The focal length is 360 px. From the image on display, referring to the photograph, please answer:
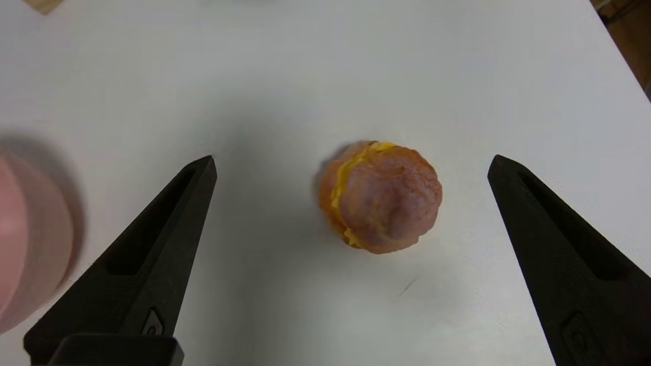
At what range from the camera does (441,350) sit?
9.63 inches

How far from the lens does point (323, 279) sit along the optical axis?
0.262m

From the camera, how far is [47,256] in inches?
9.39

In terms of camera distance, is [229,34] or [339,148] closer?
[339,148]

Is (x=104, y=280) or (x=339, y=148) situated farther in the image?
(x=339, y=148)

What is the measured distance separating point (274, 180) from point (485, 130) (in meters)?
0.163

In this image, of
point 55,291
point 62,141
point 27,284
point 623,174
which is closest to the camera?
point 27,284

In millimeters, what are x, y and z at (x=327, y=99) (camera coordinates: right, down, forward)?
(1, -66, 284)

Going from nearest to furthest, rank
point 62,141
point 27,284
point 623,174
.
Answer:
point 27,284 → point 623,174 → point 62,141

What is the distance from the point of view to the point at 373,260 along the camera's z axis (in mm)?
260

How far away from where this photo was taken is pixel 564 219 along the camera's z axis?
0.291ft

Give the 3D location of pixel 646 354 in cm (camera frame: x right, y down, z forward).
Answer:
(5.6, 3.0, 6.3)

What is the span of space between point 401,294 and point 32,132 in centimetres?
34.4

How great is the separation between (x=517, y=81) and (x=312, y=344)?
246 mm

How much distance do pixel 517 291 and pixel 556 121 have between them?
0.126 metres

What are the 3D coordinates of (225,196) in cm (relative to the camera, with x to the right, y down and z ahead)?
(-7.9, 1.0, 28.1)

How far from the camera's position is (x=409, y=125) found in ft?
0.894

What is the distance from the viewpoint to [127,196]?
0.291 meters

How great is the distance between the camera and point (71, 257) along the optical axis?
0.288 metres

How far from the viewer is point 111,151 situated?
0.982 ft

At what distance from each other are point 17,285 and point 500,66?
1.174 feet

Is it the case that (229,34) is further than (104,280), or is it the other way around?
(229,34)

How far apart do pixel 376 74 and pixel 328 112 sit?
0.048 meters
